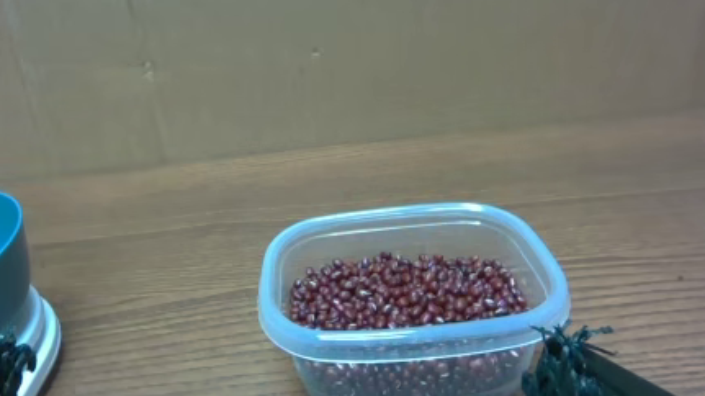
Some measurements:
end effector to the bowl seen at 406,369 axial (inches):
5
the bowl seen at 406,369 alignment move from the tool axis (inches):
right by 2; down by 5
